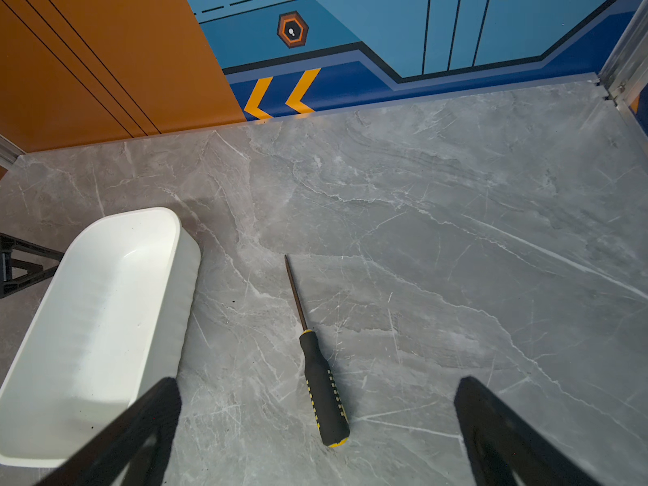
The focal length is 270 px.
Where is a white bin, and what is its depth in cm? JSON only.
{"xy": [105, 335], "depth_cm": 33.6}
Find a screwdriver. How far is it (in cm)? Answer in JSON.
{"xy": [324, 393], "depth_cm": 24.4}
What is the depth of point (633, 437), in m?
0.208
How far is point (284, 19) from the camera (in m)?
0.389
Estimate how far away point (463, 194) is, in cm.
33.5
